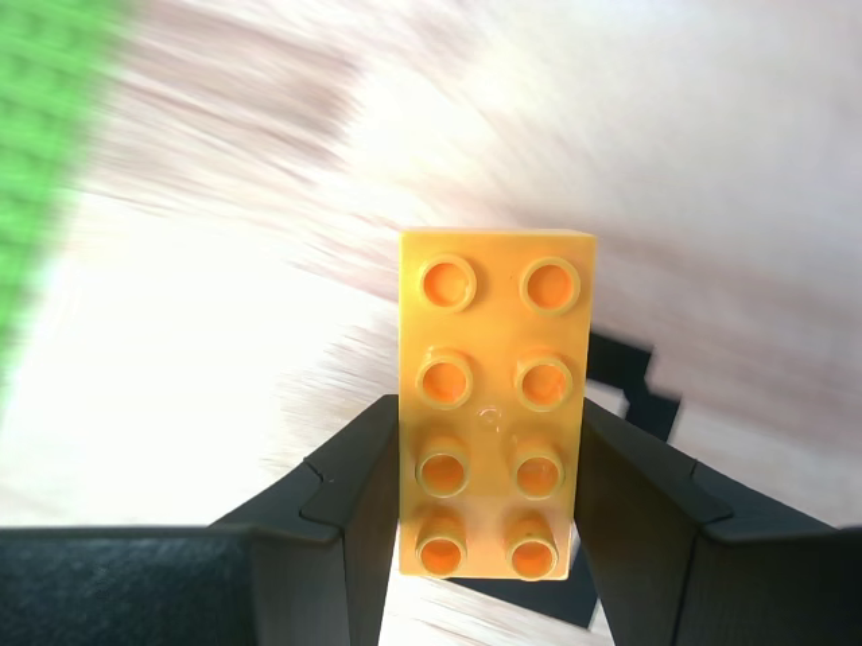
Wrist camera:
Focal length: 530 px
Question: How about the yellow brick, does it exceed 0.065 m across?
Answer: No

